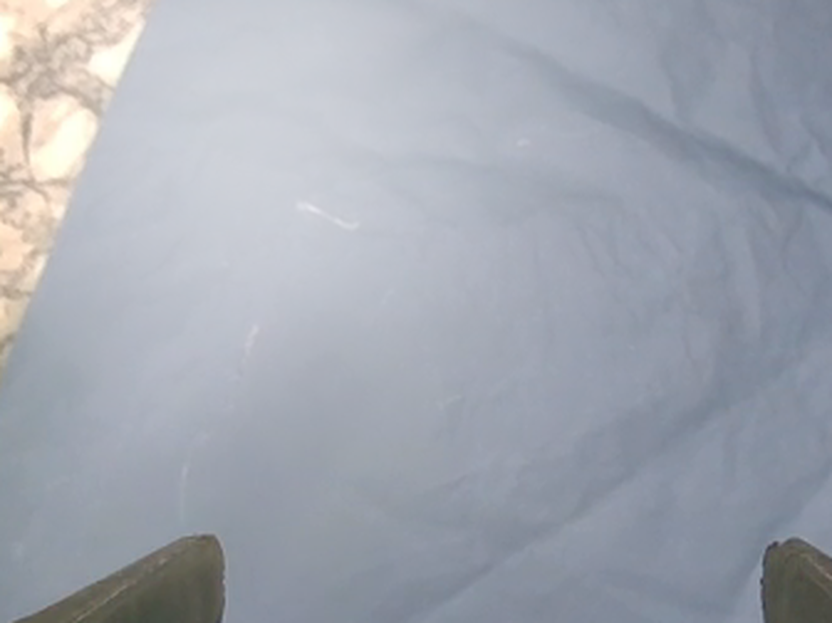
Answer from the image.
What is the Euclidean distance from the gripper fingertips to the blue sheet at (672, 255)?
25 cm
